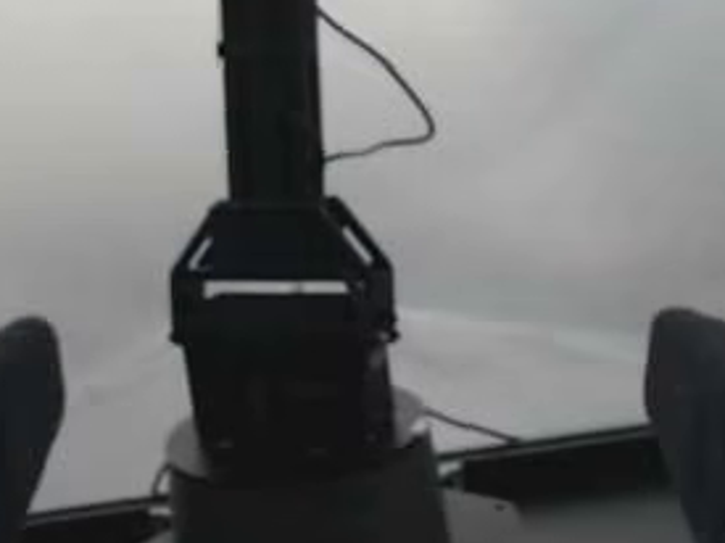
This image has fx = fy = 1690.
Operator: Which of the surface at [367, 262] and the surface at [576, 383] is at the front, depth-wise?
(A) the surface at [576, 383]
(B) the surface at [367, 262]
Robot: B
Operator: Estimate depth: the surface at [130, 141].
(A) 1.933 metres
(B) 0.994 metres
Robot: B
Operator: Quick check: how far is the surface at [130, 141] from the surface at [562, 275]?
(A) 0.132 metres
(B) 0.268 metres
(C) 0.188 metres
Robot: B
